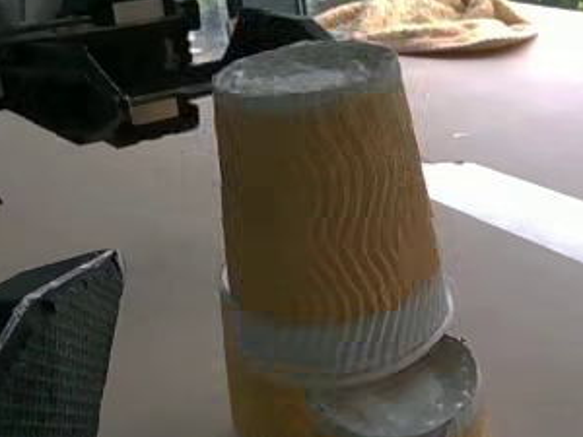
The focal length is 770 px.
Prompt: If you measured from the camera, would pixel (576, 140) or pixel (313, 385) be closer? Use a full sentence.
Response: Comparing how far pixel (576, 140) and pixel (313, 385) are from the camera, the nearer is pixel (313, 385).

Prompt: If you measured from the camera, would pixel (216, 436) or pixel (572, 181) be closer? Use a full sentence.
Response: Comparing how far pixel (216, 436) and pixel (572, 181) are from the camera, the nearer is pixel (216, 436).

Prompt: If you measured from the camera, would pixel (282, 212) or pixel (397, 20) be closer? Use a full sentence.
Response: Comparing how far pixel (282, 212) and pixel (397, 20) are from the camera, the nearer is pixel (282, 212).

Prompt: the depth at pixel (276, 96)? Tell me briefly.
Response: The picture puts pixel (276, 96) at a depth of 7.3 in.

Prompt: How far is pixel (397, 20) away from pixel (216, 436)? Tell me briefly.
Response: The 3D distance between pixel (397, 20) and pixel (216, 436) comes to 24.7 in.

